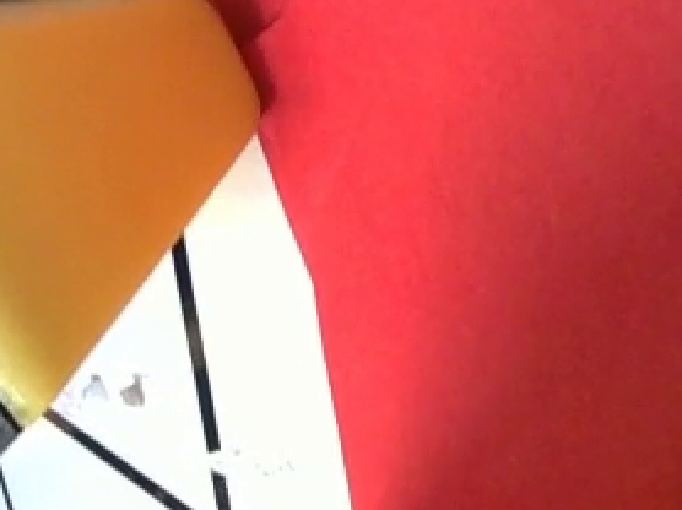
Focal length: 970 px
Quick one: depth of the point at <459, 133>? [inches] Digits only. 3.1
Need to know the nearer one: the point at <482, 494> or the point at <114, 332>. point at <482, 494>
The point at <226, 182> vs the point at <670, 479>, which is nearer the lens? point at <670, 479>
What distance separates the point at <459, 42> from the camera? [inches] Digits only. 3.0
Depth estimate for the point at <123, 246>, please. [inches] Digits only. 3.4
